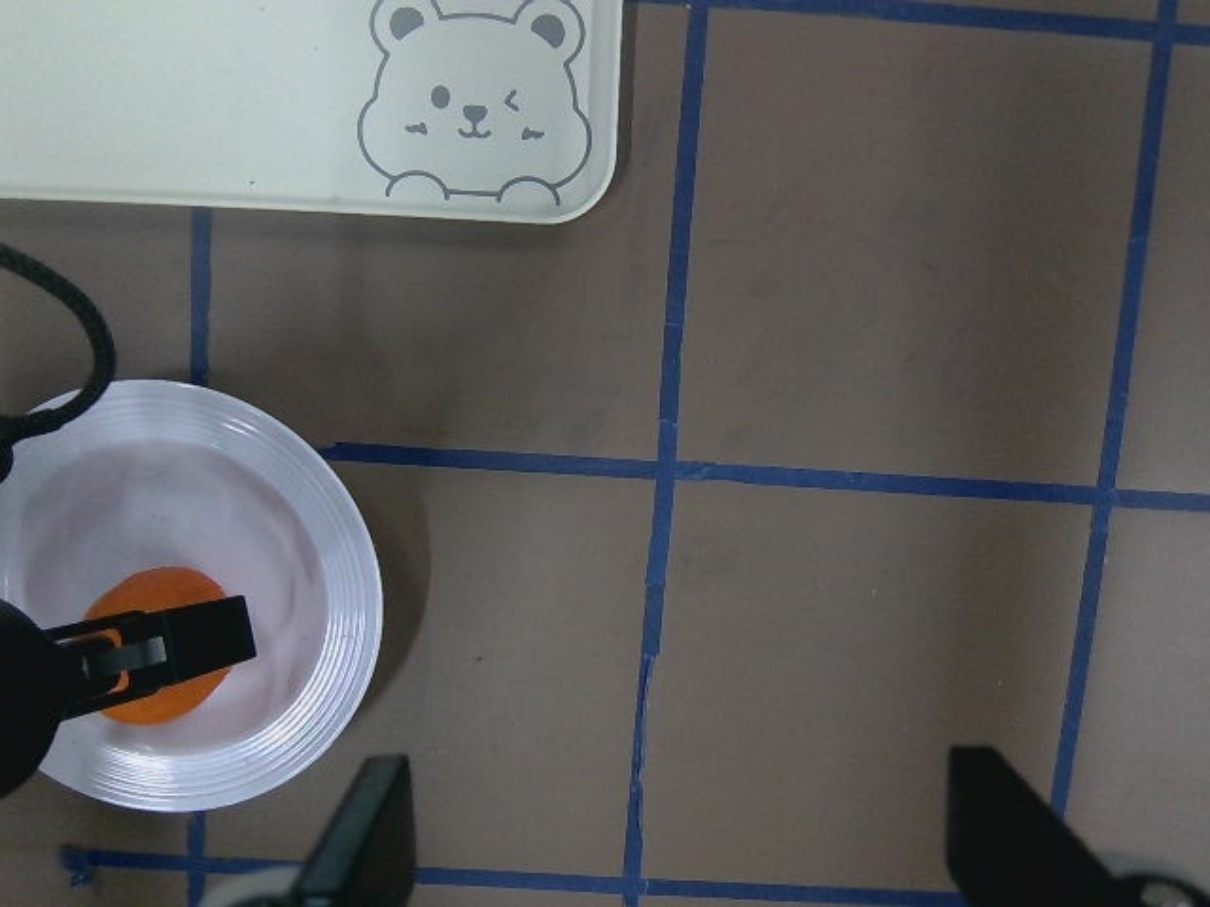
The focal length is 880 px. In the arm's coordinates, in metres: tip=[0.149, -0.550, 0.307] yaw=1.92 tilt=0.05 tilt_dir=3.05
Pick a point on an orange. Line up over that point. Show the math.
Orange: pixel (165, 586)
Going straight down, the gripper lands at: (622, 521)
Error right in the picture ≈ -0.226 m
Error up in the picture ≈ -0.022 m
Picture right, in the arm's axes = (cos(yaw), sin(yaw)) = (cos(1.92), sin(1.92)) = (-0.342, 0.940)
Picture up, in the arm's axes = (-sin(yaw), cos(yaw)) = (-0.940, -0.342)
Move = error right · picture right + error up · picture up = -0.226 · (-0.342, 0.940) + (-0.022) · (-0.940, -0.342) = (0.098, -0.205) m
New position = tip + move = (0.149, -0.550) + (0.098, -0.205) = (0.247, -0.755) m
Distance to move = √(0.098² + (-0.205)²) = 0.227 m
Lined up before the move (within 0.02 m)? 0.227 ≥ 0.02, so no
